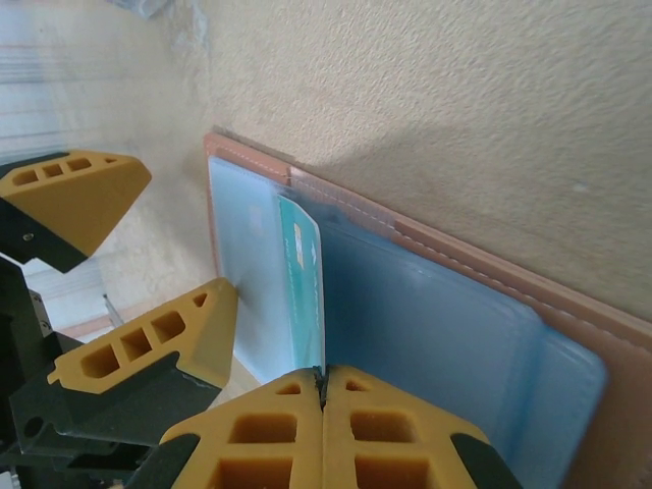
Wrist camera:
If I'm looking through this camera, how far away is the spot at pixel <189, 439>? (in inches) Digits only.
2.4
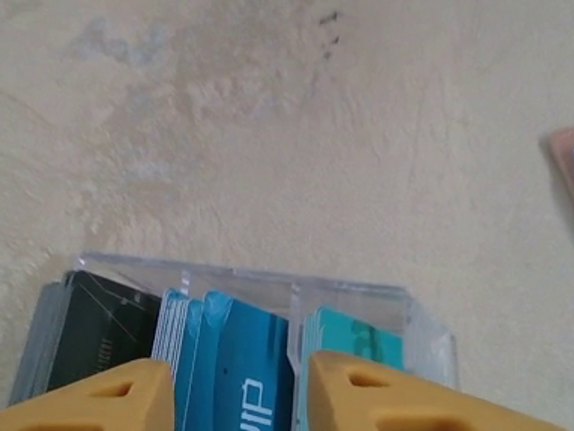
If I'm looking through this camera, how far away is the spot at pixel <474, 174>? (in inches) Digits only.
9.8
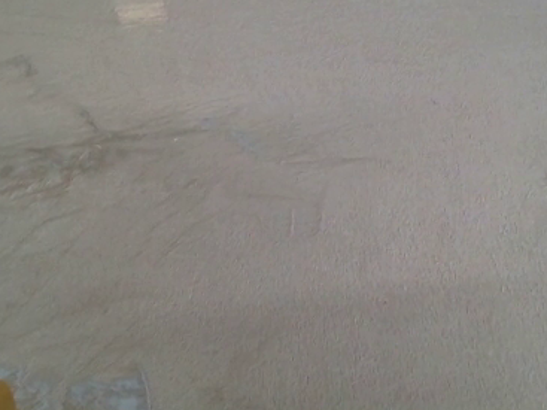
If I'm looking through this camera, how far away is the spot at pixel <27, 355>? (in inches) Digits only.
6.9
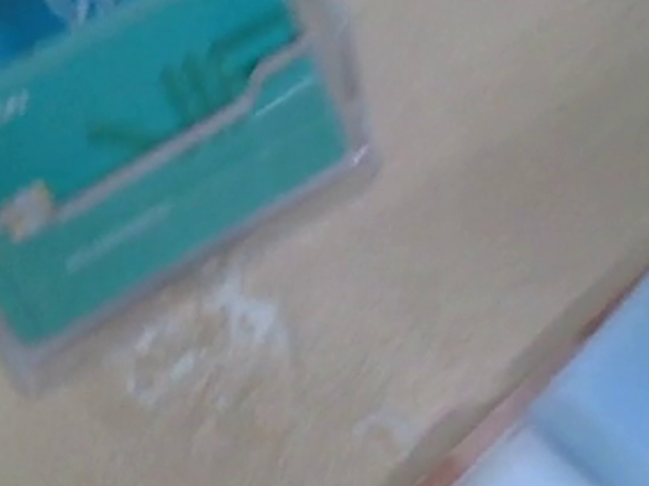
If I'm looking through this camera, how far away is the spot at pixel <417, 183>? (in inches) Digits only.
9.3
